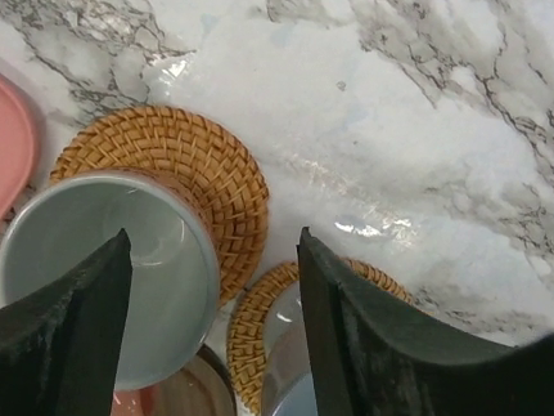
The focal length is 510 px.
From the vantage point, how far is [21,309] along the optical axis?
0.09 m

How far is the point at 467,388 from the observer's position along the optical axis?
1.91 inches

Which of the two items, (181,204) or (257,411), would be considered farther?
(257,411)

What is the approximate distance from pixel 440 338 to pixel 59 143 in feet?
0.67

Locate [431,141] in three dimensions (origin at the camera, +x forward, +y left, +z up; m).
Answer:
(0.251, -0.075, 0.033)

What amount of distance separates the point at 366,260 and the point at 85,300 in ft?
0.59

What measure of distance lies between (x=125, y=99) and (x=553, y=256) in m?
0.23

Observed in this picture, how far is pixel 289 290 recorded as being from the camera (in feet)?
0.81

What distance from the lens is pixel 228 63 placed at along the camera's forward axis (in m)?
0.23

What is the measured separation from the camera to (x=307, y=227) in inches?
9.93

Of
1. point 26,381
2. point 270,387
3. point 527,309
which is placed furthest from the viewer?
point 527,309

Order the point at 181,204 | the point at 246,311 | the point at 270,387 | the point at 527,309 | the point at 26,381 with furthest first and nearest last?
the point at 527,309, the point at 246,311, the point at 270,387, the point at 181,204, the point at 26,381

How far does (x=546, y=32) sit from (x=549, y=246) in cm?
10.6

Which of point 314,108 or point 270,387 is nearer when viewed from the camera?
point 270,387

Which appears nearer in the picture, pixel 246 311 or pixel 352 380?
pixel 352 380

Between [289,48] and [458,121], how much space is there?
0.294ft

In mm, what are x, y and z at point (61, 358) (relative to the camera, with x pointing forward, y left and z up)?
(88, 38, -27)

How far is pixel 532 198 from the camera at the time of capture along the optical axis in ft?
0.86

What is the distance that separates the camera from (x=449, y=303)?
0.882 ft

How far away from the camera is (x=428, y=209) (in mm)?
258

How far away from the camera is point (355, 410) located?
0.09m

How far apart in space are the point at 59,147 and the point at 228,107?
0.08 m

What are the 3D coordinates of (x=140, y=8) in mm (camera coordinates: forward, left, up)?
(224, 63, 92)
